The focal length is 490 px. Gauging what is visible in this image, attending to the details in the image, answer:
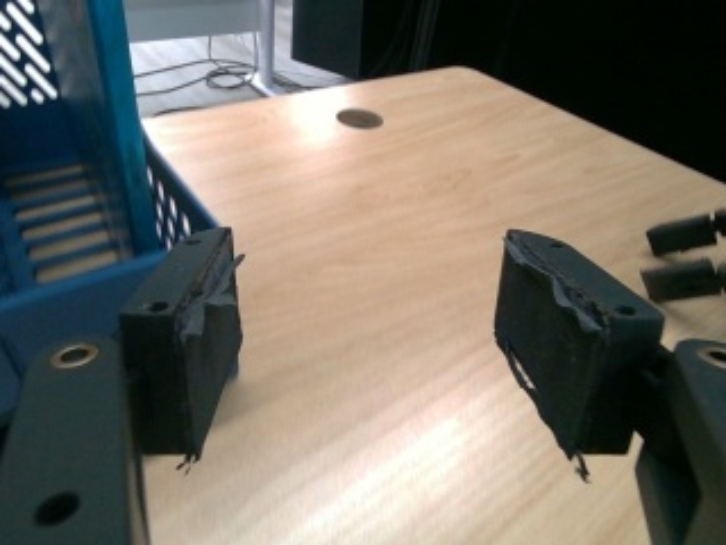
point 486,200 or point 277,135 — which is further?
point 277,135

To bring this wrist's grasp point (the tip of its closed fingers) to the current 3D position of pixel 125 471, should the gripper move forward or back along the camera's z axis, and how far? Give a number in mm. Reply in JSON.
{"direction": "back", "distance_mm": 60}

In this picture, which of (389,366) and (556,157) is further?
(556,157)

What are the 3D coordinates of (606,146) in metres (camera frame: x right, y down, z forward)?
(0.258, -0.134, 0.533)

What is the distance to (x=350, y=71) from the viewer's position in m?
1.901

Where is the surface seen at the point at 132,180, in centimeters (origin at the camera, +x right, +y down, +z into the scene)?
(-8.5, -3.4, 17.6)

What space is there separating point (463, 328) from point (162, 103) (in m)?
1.984

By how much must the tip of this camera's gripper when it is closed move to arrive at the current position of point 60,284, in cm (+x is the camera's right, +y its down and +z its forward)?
(-10.9, 0.2, 5.3)

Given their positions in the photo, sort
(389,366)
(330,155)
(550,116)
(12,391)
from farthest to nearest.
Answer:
(550,116), (330,155), (389,366), (12,391)

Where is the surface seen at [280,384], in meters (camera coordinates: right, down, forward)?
(-0.043, 0.058, 0.251)

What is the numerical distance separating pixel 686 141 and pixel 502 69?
56.5cm

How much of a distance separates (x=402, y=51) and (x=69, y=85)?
1627 millimetres

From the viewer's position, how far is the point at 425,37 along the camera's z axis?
4.974 ft

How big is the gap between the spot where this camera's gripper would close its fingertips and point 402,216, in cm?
27.7

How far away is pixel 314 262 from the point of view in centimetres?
32.9

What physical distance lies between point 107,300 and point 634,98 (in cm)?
135.4

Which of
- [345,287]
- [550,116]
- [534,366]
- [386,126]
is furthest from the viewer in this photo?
[550,116]

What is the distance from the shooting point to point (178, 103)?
1945mm

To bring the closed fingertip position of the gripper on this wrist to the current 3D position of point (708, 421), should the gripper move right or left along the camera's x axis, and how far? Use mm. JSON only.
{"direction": "right", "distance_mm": 38}

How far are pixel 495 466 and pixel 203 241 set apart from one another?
189 millimetres

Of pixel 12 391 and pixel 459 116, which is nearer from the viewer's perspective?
pixel 12 391

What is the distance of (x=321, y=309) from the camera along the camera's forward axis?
0.971 ft

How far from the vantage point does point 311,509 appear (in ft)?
0.673

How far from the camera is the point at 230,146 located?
44.1cm

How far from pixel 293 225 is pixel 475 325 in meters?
0.147

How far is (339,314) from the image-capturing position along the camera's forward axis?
0.965ft

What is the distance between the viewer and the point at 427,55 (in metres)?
1.535
